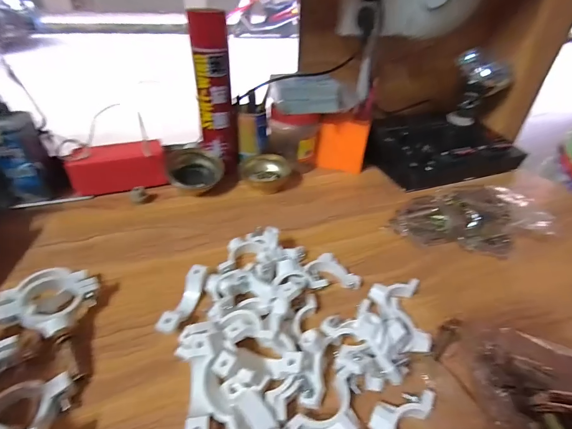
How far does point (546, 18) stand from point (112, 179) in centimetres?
86.1

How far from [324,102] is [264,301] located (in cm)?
38.3

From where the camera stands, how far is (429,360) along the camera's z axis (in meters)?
0.33

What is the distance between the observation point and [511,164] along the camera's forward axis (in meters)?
0.66

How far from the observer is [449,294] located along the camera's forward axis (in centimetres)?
40.5

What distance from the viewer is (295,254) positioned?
0.42 meters

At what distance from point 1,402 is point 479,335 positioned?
46.0 cm

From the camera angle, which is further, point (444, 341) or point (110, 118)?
point (110, 118)

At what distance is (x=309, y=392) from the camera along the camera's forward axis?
29.0 centimetres

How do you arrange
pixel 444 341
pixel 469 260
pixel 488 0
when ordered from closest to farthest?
pixel 444 341 → pixel 469 260 → pixel 488 0

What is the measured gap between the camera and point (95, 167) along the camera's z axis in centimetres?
50.6

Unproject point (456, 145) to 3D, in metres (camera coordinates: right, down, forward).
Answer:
(0.449, -0.183, 0.810)

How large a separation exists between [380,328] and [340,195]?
0.30 m

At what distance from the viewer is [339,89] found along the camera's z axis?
0.56 metres

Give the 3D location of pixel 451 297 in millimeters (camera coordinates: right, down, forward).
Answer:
(215, 109, 401)

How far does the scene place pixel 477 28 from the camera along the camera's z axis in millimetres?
690

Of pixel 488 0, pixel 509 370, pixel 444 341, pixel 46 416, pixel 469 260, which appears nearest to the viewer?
pixel 46 416

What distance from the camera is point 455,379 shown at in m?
0.31

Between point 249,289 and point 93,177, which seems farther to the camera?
point 93,177

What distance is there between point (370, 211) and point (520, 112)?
45.2 cm

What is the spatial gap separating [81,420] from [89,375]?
0.04 m

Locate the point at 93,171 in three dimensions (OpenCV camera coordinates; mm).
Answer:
(-316, -71, 506)

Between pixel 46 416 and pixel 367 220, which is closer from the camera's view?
pixel 46 416
